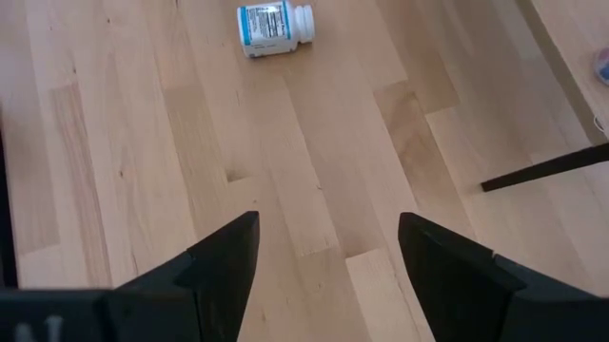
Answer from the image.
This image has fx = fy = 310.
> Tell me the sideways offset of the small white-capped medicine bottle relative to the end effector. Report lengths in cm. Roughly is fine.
4cm to the left
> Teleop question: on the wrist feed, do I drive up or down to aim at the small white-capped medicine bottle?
up
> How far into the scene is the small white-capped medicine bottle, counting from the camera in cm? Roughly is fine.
34cm
